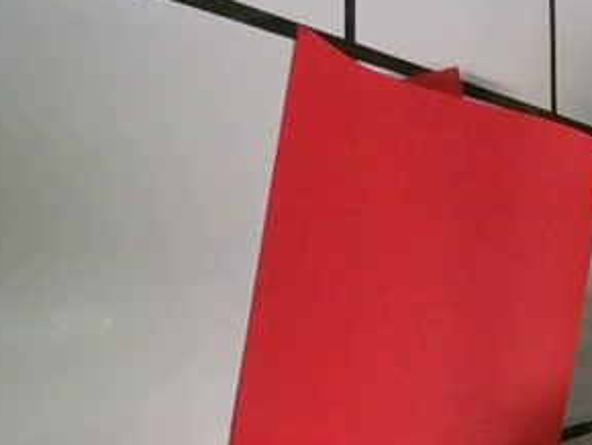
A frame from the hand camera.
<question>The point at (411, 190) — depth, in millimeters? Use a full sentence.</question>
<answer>Measured from the camera, the point at (411, 190) is 194 mm away.</answer>
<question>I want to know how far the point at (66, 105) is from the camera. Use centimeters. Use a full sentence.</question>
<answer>The range from the camera to the point at (66, 105) is 13.3 cm.</answer>
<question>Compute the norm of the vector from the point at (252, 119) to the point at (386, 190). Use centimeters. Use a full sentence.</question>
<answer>The Euclidean distance from the point at (252, 119) to the point at (386, 190) measures 4.2 cm.</answer>
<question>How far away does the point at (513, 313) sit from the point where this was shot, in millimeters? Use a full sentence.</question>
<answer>The point at (513, 313) lies at roughly 203 mm from the camera.</answer>
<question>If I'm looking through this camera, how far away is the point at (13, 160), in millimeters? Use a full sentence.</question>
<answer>The depth of the point at (13, 160) is 126 mm.</answer>
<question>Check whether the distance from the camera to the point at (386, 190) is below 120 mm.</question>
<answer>no</answer>
